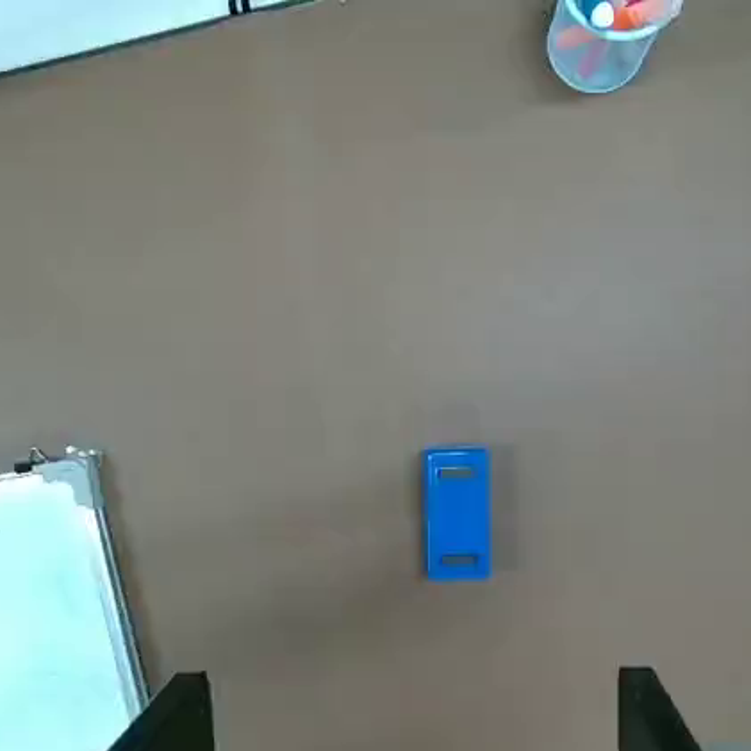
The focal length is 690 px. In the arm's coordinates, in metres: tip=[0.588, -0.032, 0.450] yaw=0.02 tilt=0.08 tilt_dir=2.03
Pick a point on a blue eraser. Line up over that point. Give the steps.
Blue eraser: at (459, 512)
Going straight down, the gripper lands at: (467, 476)
Error right in the picture ≈ -0.008 m
Error up in the picture ≈ -0.030 m
Picture right, in the arm's axes = (cos(yaw), sin(yaw)) = (cos(0.02), sin(0.02)) = (1.000, 0.020)
Picture up, in the arm's axes = (-sin(yaw), cos(yaw)) = (-0.020, 1.000)
Move = error right · picture right + error up · picture up = -0.008 · (1.000, 0.020) + (-0.030) · (-0.020, 1.000) = (-0.007, -0.030) m
Goal = tip + move = (0.588, -0.032) + (-0.007, -0.030) = (0.581, -0.062) m
Distance to move = √((-0.007)² + (-0.030)²) = 0.031 m
Already lined up (within 0.02 m)? 0.031 ≥ 0.02, so no
